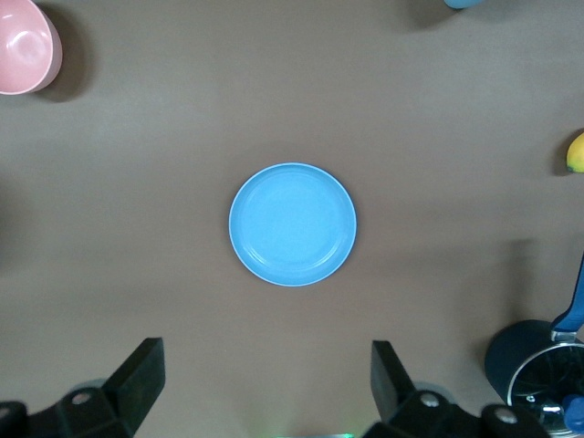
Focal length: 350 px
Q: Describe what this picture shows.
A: A view from above of a grey surface with a round blue plate in the middle, a pink bowl or cup, a dark pot with a blue handle and a bit of something yellow near the edges, and two black gripper fingers at the bottom.
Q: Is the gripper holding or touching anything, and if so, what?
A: Nothing that can be seen.
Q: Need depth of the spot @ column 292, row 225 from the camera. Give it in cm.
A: The z-distance from the camera to the spot @ column 292, row 225 is 57.0 cm.
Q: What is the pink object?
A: It looks like a pink bowl or cup, only partly in view.
